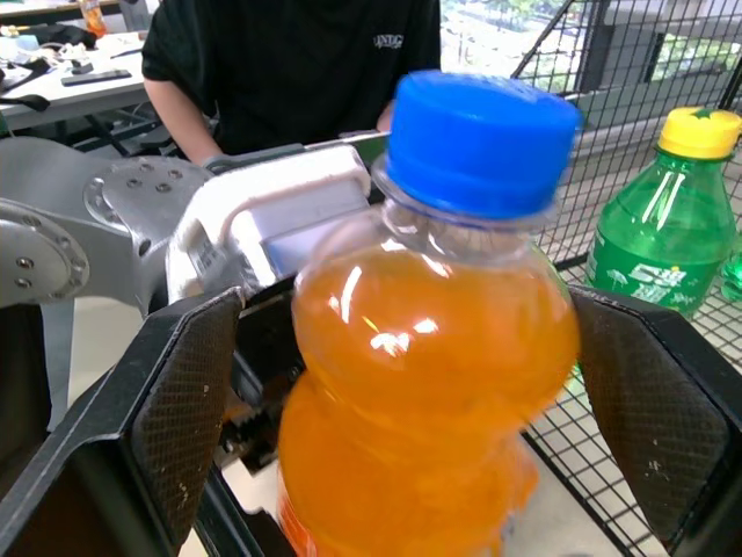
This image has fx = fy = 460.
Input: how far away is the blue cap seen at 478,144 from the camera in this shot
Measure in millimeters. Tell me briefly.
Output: The range from the camera to the blue cap seen at 478,144 is 63 mm.
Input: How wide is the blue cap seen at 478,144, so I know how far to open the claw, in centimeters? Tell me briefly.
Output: The blue cap seen at 478,144 has a width of 2.7 cm.
